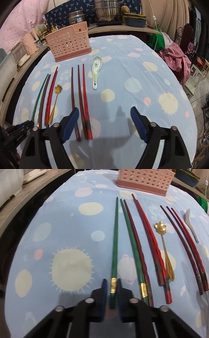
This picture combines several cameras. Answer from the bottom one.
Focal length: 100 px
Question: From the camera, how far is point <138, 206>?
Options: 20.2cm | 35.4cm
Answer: 20.2cm

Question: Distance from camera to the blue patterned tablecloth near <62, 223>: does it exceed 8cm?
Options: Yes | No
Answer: Yes

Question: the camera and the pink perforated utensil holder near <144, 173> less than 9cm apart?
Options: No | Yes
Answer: No

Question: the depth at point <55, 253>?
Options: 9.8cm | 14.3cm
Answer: 14.3cm

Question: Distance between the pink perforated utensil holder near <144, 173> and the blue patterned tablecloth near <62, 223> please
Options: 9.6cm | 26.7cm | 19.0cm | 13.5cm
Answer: 26.7cm

